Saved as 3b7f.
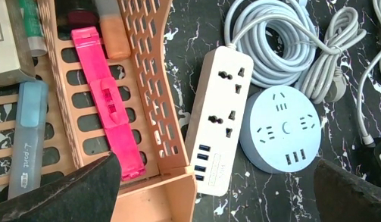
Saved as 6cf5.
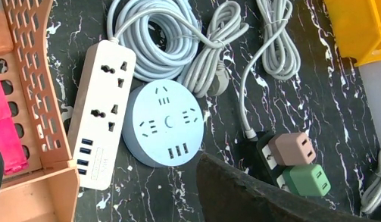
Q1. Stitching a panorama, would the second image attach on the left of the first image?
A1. no

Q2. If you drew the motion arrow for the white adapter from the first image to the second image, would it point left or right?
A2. left

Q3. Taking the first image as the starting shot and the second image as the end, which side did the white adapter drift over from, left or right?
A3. right

